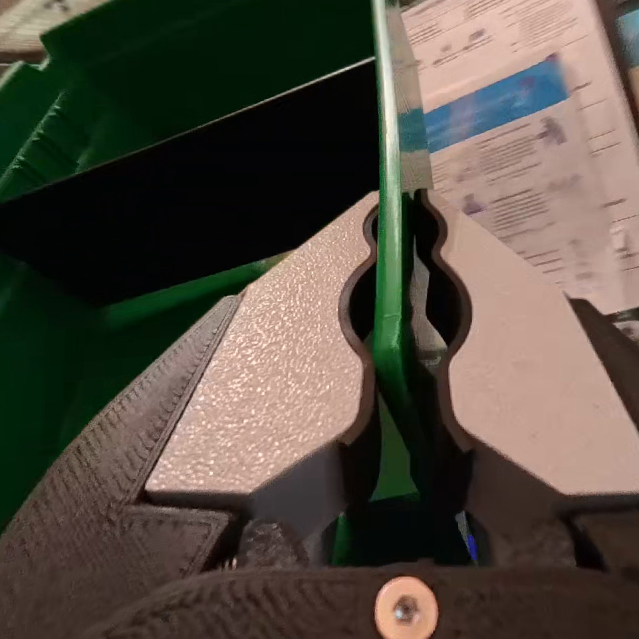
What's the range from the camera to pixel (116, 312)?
0.295m.
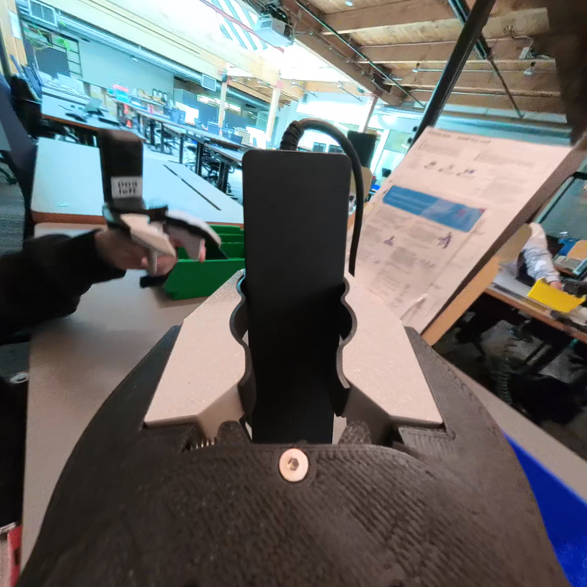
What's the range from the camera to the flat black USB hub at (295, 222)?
0.106m.
